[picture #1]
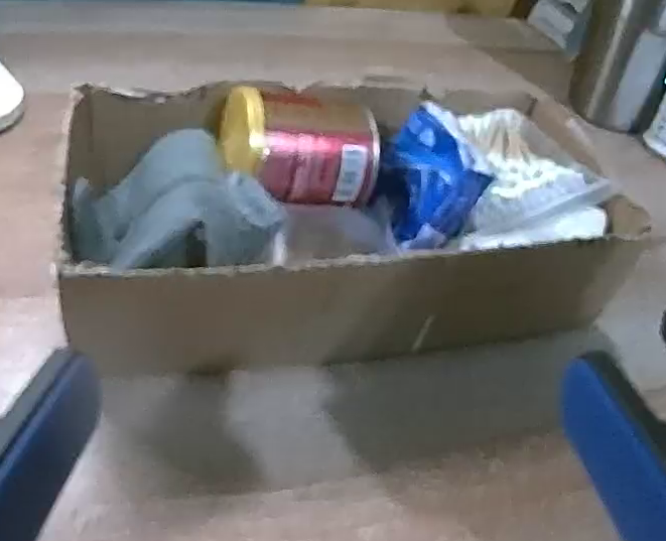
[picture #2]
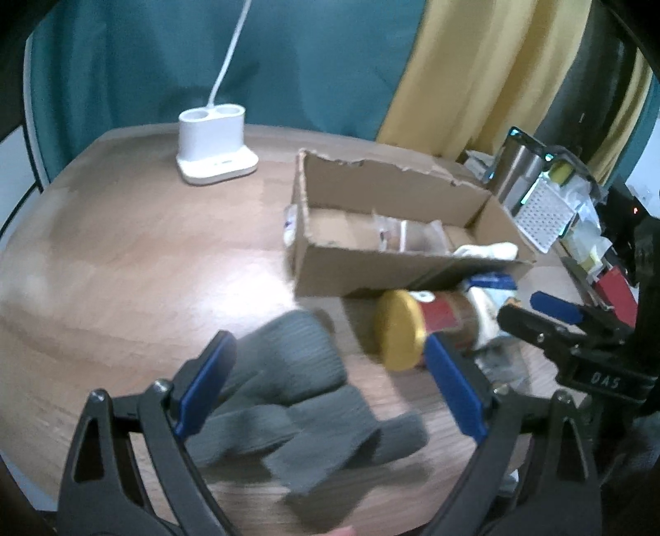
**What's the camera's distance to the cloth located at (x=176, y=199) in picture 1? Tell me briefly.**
Close to 23.9 cm.

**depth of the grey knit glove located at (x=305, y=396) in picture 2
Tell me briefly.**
About 12.4 cm.

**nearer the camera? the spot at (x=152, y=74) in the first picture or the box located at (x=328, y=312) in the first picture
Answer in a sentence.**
The box located at (x=328, y=312) in the first picture is closest.

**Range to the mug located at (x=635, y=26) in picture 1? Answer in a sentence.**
The camera is 40.6 cm from the mug located at (x=635, y=26) in picture 1.

